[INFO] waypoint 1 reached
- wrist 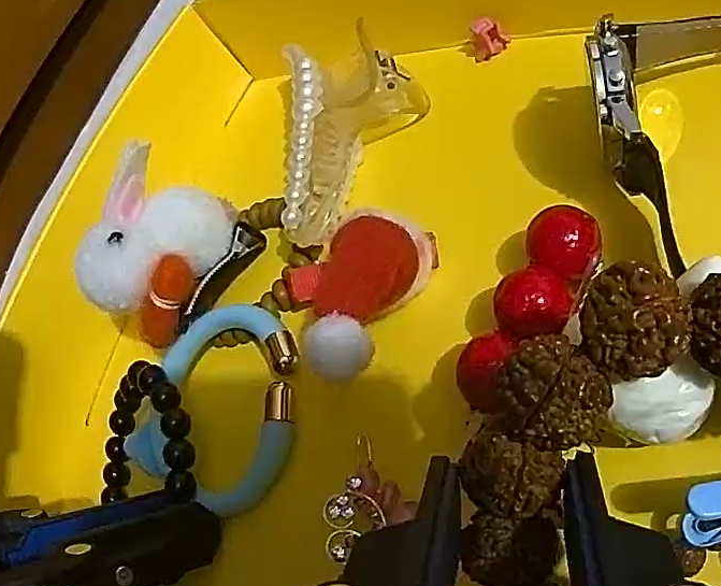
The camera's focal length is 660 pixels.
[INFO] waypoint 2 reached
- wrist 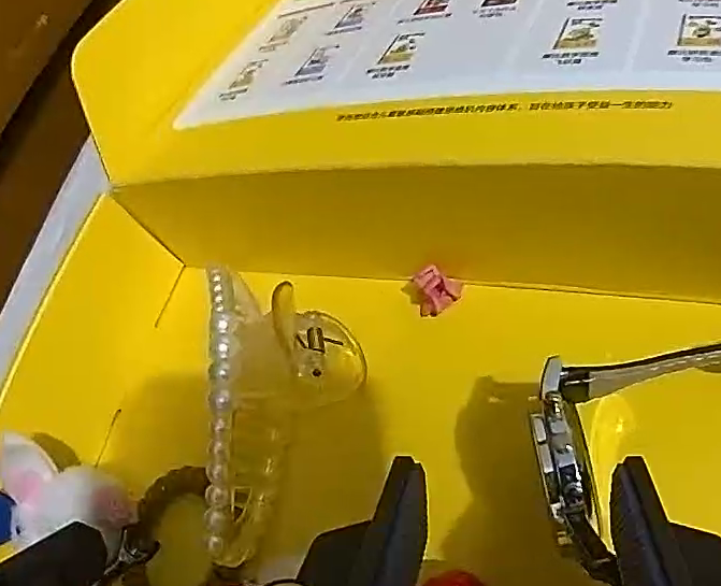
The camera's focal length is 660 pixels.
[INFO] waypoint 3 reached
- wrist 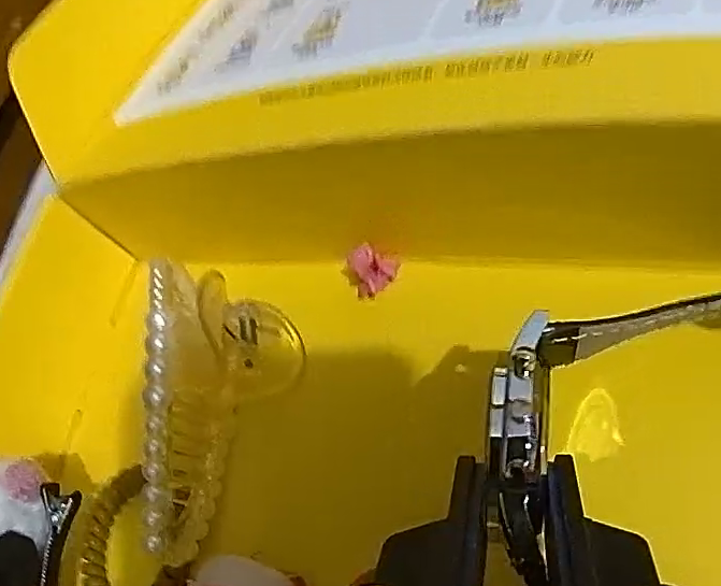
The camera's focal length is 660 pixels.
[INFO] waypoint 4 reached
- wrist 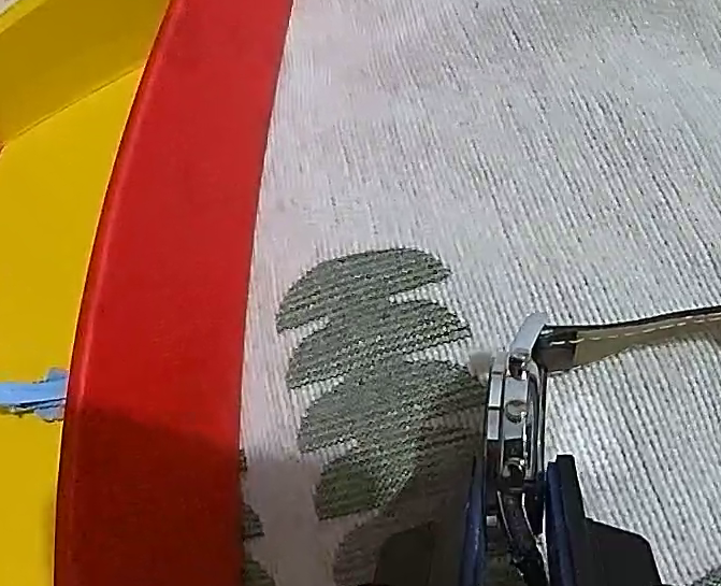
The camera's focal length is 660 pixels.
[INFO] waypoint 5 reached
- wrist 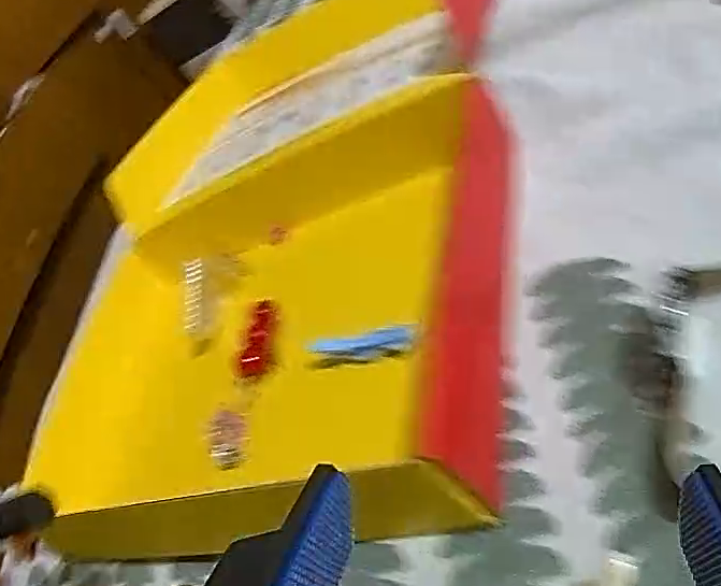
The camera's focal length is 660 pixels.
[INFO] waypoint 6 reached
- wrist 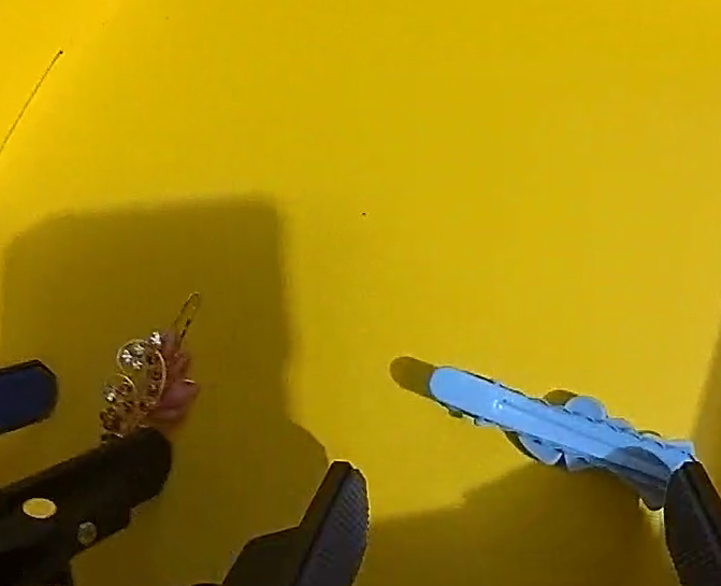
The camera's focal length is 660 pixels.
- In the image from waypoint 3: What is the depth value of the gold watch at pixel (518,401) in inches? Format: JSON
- {"result_in": 4.9}
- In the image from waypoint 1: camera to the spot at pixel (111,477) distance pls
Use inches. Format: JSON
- {"result_in": 8.4}
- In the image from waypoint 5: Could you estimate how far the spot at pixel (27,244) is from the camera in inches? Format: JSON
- {"result_in": 45.7}
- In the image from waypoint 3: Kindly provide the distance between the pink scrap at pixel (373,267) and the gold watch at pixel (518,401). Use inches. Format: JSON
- {"result_in": 3.2}
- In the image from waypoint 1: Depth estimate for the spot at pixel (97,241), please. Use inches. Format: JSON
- {"result_in": 7.9}
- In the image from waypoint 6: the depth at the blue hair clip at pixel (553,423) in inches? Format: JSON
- {"result_in": 4.9}
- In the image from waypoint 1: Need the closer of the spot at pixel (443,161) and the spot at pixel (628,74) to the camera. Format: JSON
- {"result": "spot at pixel (628,74)"}
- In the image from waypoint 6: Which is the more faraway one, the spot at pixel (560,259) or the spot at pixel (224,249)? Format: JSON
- {"result": "spot at pixel (224,249)"}
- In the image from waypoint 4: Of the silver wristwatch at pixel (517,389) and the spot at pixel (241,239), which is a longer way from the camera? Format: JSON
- {"result": "spot at pixel (241,239)"}
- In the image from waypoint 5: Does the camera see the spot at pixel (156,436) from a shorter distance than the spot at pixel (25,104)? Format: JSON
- {"result": true}
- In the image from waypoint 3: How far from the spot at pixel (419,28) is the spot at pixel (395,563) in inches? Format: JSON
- {"result_in": 5.5}
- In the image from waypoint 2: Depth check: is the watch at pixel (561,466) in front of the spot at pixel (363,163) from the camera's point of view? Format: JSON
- {"result": true}
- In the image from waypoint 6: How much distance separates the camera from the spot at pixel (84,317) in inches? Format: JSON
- {"result_in": 7.7}
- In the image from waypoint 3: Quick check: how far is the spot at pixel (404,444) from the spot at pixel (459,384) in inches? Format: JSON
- {"result_in": 0.8}
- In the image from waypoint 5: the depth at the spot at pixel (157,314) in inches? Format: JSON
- {"result_in": 21.4}
